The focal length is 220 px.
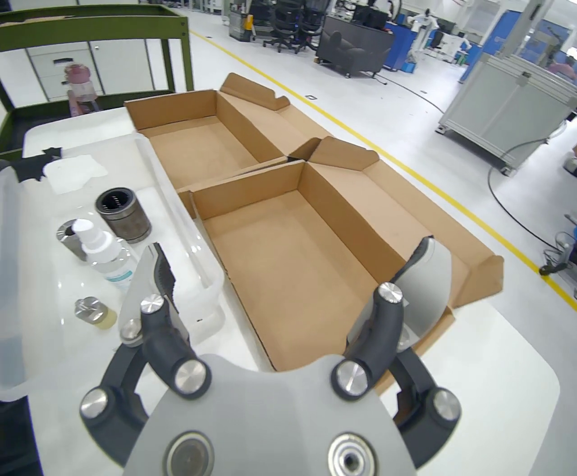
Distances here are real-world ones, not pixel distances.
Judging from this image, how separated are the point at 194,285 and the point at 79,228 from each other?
15.7 cm

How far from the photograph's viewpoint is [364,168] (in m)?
0.53

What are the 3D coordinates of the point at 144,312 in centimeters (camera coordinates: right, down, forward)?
(-5.2, 3.1, 8.0)

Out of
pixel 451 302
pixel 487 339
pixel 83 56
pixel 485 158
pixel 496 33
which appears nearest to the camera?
pixel 451 302

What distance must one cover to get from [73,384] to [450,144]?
2.88 metres

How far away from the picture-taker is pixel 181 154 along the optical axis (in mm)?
461

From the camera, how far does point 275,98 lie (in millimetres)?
640

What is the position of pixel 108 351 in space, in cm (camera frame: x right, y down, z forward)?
(-20.4, 14.4, 24.1)

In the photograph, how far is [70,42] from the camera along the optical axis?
1.584 ft

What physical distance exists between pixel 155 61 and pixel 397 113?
9.484 ft

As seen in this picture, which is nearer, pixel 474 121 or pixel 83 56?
pixel 83 56

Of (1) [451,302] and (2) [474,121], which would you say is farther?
(2) [474,121]

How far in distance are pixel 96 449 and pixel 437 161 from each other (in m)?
2.41

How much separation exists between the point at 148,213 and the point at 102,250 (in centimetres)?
18.7

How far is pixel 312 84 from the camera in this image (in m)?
2.59

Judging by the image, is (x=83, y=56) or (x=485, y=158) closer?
(x=83, y=56)

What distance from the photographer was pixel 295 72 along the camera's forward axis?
2795 millimetres

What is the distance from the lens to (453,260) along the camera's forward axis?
38.4cm

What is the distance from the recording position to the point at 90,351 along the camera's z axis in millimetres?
237

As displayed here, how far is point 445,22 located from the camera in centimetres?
383.2

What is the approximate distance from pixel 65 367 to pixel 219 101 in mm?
576

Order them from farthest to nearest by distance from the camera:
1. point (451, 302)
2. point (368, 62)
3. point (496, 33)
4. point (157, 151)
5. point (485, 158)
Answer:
point (496, 33) → point (368, 62) → point (485, 158) → point (157, 151) → point (451, 302)

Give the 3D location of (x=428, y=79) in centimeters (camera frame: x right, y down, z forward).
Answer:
(255.7, -262.2, 352.9)
